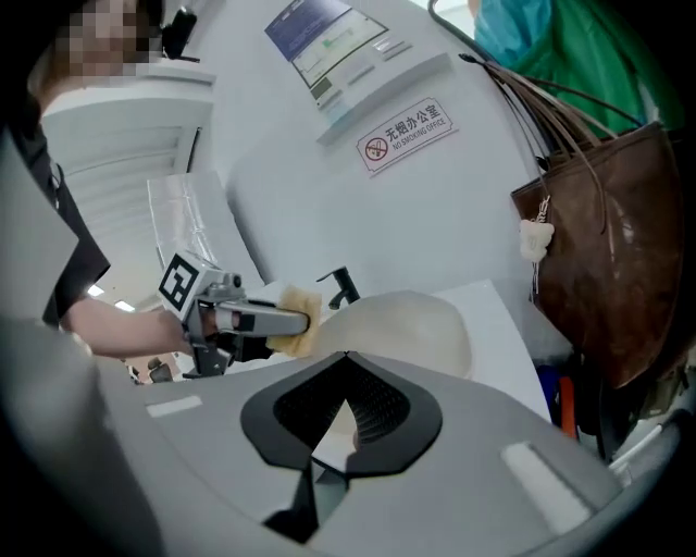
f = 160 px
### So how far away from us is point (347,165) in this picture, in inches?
16.9 inches

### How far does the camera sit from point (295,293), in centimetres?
20.1 centimetres

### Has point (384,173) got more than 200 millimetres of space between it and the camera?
yes

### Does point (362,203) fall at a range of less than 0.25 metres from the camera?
no

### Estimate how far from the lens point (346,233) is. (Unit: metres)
0.510 metres

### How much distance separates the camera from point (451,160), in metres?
0.299 metres

